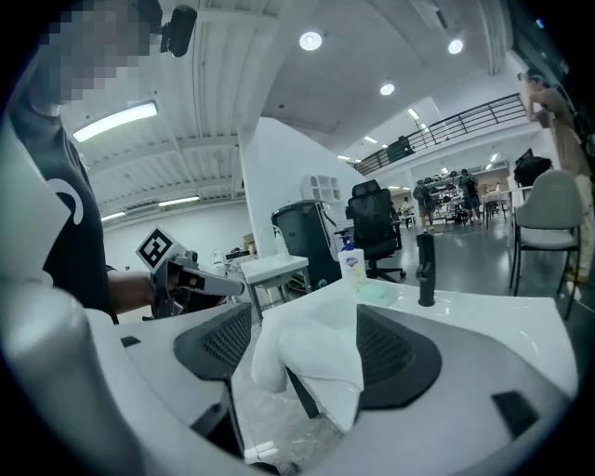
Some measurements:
nearer the camera, the point at (204, 240) or the point at (311, 173) = The point at (311, 173).
closer: the point at (178, 257) or the point at (311, 283) = The point at (178, 257).
the point at (201, 125) distance to camera = 1.5 meters.
